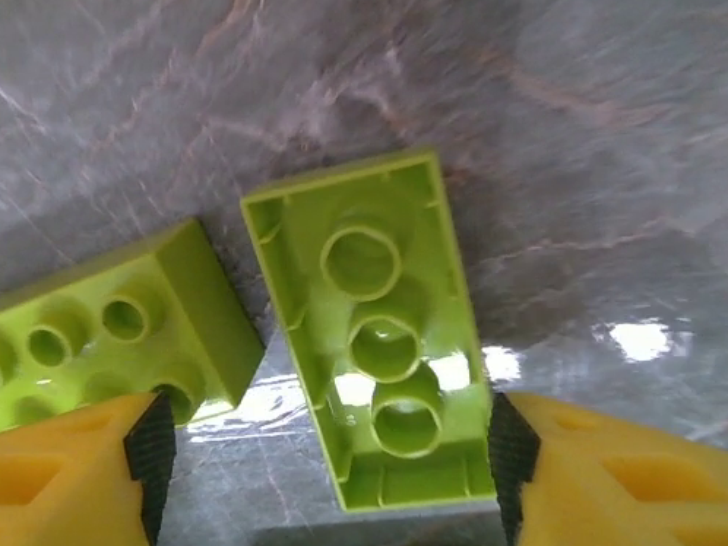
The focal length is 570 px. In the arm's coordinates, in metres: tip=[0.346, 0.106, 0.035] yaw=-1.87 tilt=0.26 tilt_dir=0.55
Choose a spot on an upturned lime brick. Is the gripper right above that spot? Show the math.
Upturned lime brick: pixel (374, 326)
Going straight down, the gripper lands at: (345, 372)
Gap right in the picture ≈ 0.005 m
Gap up in the picture ≈ 0.011 m
Picture right, in the arm's axes = (cos(yaw), sin(yaw)) = (cos(-1.87), sin(-1.87)) = (-0.295, -0.956)
Picture up, in the arm's axes = (-sin(yaw), cos(yaw)) = (0.956, -0.295)
Move = gap right × picture right + gap up × picture up = 0.005 × (-0.295, -0.956) + 0.011 × (0.956, -0.295) = (0.009, -0.008) m
New position = tip + move = (0.346, 0.106) + (0.009, -0.008) = (0.355, 0.098) m
Distance to move = √(0.009² + (-0.008)²) = 0.012 m
Lined up (within 0.02 m)? 0.012 < 0.02, so yes
